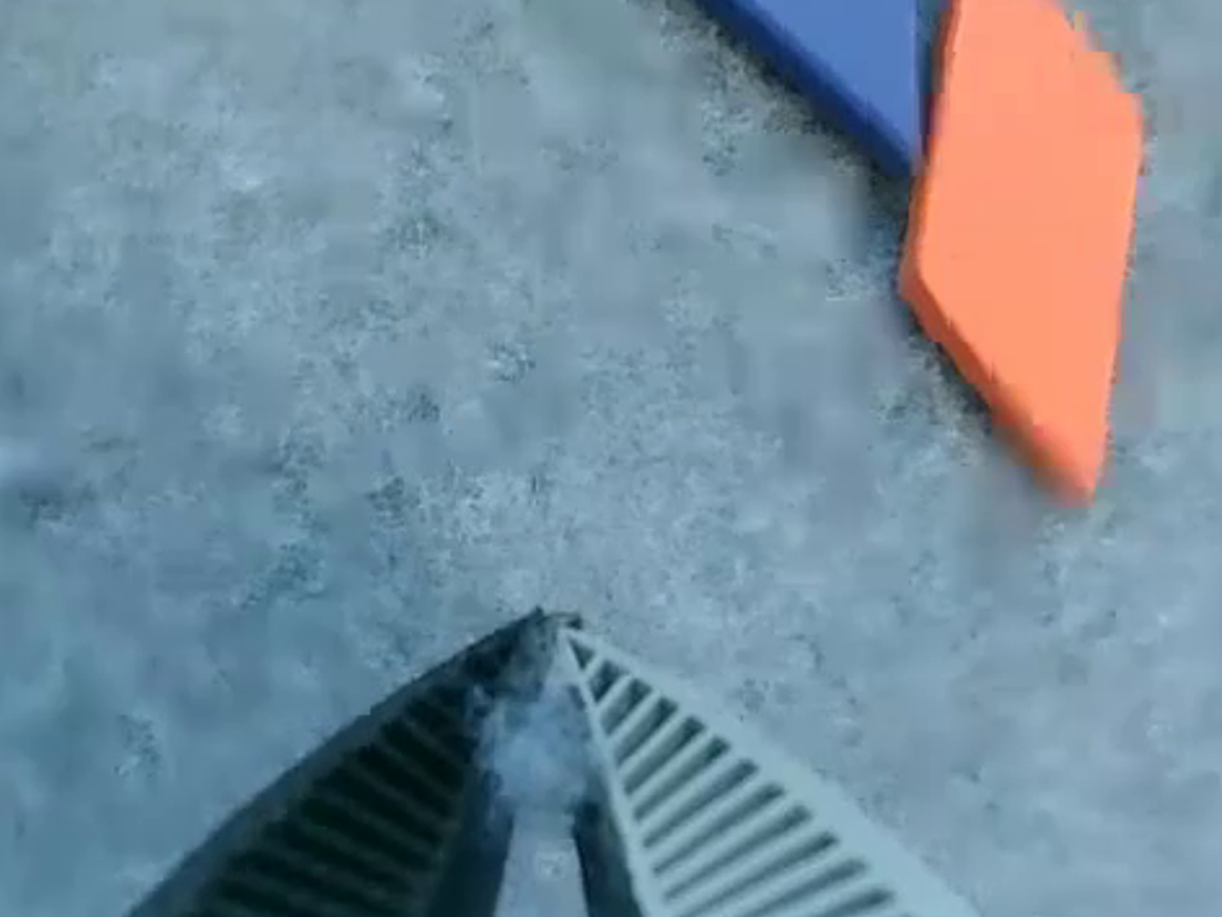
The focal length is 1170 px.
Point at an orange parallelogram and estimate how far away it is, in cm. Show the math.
Location: (1023, 200)
Edges: (914, 196), (1133, 222)
Size in the image = √((1133 - 914)² + (222 - 196)²) = 221 px
Real size ≈ 2.5 cm
Depth = focal length × real size / size in the image = 1170 × 2.5 / 221 = 13.2 cm
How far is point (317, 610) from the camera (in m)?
0.15
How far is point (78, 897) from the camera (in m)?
0.16
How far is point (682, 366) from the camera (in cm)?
14.1
